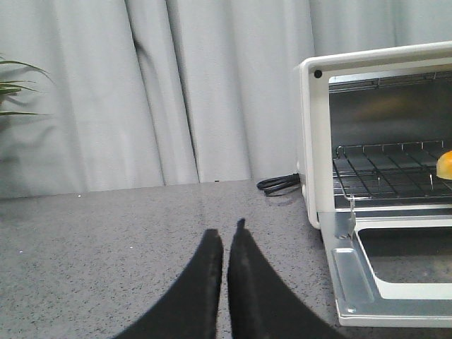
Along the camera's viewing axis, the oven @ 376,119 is 47.7 centimetres out.
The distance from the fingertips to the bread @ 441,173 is 29.0 centimetres.
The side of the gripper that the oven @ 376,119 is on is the right.
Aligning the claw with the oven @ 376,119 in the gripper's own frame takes 20.9 centimetres right and 5.0 centimetres down.
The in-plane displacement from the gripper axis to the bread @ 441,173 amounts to 20.3 centimetres right and 5.8 centimetres down.
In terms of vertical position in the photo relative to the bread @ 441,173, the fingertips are further down.
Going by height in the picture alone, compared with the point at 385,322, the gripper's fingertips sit higher.
